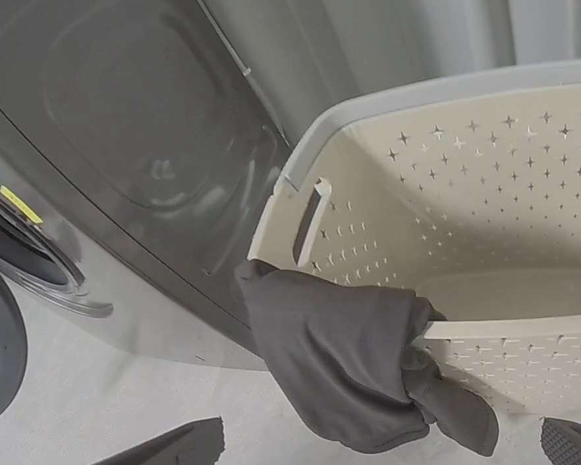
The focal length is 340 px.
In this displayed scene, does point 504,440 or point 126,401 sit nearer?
point 504,440

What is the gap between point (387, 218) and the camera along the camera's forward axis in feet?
1.505

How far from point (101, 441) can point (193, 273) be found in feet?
2.229

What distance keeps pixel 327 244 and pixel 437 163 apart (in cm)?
16.8

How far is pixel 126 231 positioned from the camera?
380 millimetres

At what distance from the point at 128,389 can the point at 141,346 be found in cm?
18.8

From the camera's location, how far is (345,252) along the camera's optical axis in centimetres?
40.2

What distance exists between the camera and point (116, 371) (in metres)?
0.891

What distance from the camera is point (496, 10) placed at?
0.490 meters

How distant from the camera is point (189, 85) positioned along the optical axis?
479mm

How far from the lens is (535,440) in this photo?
0.321 meters

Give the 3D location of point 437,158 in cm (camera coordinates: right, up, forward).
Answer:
(17.3, 9.1, 37.8)

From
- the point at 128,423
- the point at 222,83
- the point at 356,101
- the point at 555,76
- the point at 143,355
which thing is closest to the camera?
the point at 555,76

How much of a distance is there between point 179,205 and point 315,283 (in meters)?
0.281

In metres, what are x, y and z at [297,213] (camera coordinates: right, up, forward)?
(0.007, 0.019, 0.339)

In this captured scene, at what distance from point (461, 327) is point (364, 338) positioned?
6.2cm

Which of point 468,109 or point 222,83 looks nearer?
point 468,109

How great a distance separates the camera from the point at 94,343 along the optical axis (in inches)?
41.05

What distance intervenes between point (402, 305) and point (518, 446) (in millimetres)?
349

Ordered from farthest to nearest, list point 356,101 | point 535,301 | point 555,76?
point 535,301
point 356,101
point 555,76

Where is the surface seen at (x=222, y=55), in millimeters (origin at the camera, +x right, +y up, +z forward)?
(-122, 289, 540)

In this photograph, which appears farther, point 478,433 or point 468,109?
point 468,109

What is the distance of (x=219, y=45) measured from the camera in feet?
1.760
